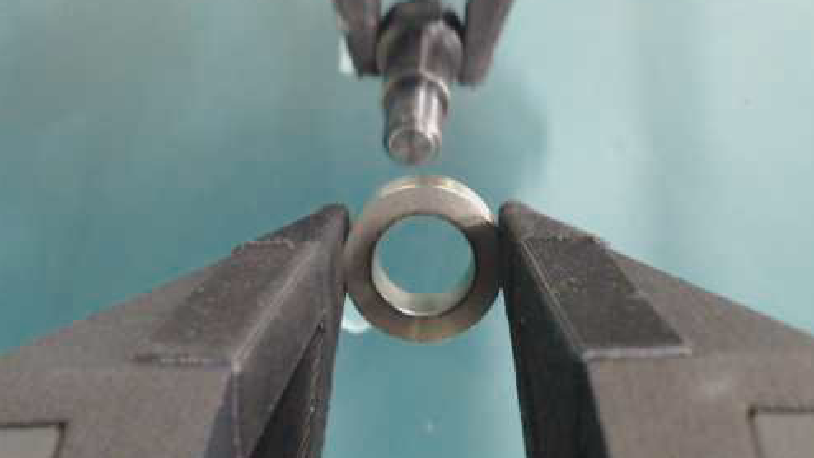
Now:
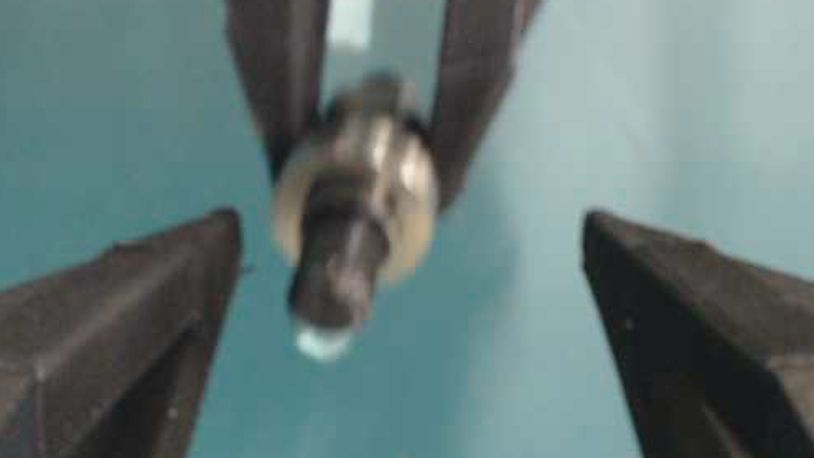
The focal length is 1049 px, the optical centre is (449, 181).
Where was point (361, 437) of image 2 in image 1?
[413, 400]
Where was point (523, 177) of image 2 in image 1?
[540, 185]
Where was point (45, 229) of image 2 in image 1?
[133, 238]
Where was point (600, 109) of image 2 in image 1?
[603, 129]
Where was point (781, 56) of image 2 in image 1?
[756, 83]
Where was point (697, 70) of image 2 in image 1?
[685, 95]
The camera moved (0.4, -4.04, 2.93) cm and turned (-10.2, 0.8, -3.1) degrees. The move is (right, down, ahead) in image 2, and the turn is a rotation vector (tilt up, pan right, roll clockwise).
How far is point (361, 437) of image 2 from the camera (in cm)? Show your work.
Match in image 1: (413, 400)
Lens distortion: small
Without the rotation = (413, 400) rotated by (10.2, -0.8, 3.1) degrees = (393, 208)
Shift in y = 208 - 437 = -229 px
Pixels from centre = 208 - 181 = 27 px
Depth = (focal length · move down - pixels from centre · move ahead) / shift = (1049 · (-4.04) - 27 · 2.93) / (-229) = (-4237.96 - 79.11) / (-229) = -4317.07 / (-229) = 18.9 cm
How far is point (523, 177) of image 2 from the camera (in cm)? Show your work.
Match in image 1: (540, 185)
Lens distortion: small
Without the rotation = (540, 185) rotated by (10.2, -0.8, 3.1) degrees = (531, 1)
Shift in y = 1 - 177 = -176 px
Pixels from centre = 1 - 181 = -180 px
Depth = (focal length · move down - pixels from centre · move ahead) / shift = (1049 · (-4.04) - (-180) · 2.93) / (-176) = (-4237.96 - (-527.4)) / (-176) = -3710.56 / (-176) = 21.1 cm
